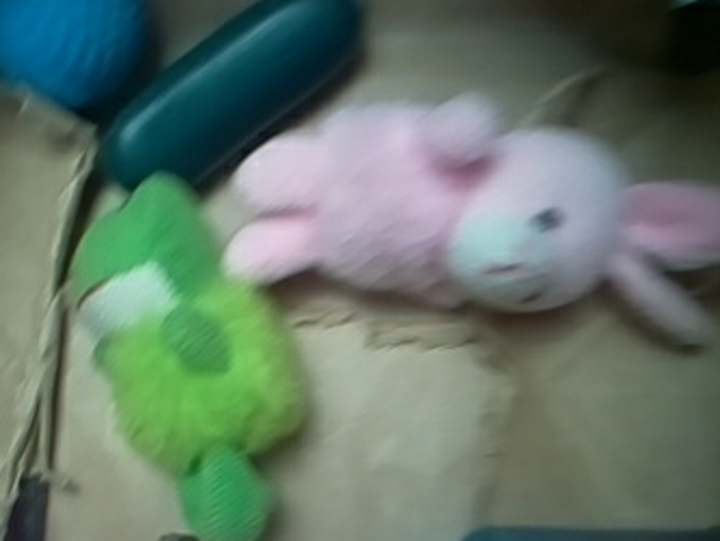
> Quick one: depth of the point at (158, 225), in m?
0.145 metres
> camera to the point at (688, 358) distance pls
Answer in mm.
174 millimetres
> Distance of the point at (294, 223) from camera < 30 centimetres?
yes
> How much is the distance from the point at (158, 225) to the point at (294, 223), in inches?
1.2 inches
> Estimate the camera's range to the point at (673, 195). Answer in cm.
15.3 centimetres
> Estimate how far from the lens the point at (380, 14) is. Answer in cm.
19.0 centimetres
